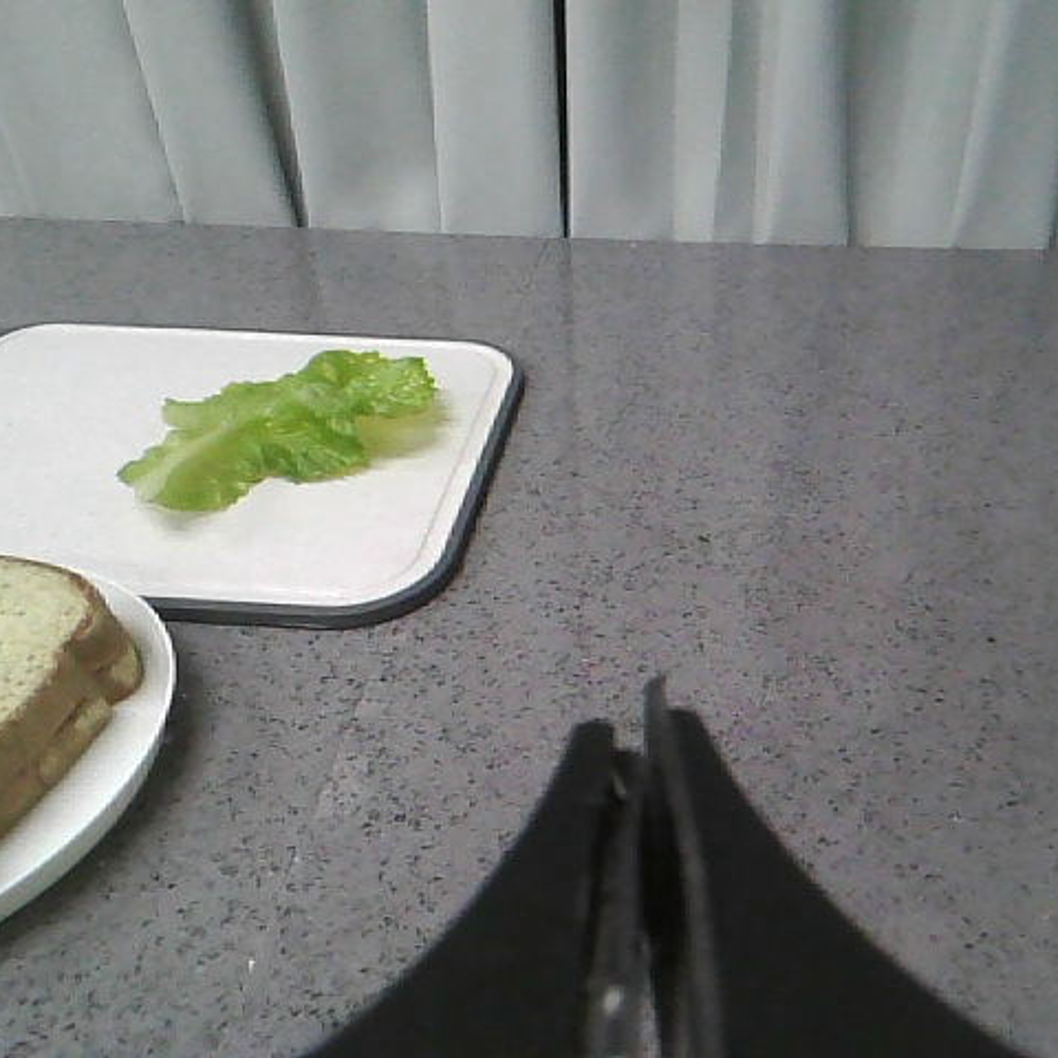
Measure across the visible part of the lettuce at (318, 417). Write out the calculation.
True size ≈ 14.9 cm
Edges: (121, 479), (433, 382)
Size in pixels = √((433 − 121)² + (479 − 382)²) = 327 px
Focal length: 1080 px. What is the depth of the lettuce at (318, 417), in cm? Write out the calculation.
Depth = focal length × true size / size in pixels = 1080 × 14.9 / 327 = 49.2 cm
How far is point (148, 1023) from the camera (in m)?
0.299
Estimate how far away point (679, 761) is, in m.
0.100
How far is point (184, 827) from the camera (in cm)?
35.4
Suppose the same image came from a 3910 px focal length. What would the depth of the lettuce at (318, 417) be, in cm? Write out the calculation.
Depth = focal length × true size / size in pixels = 3910 × 14.9 / 327 = 178.2 cm
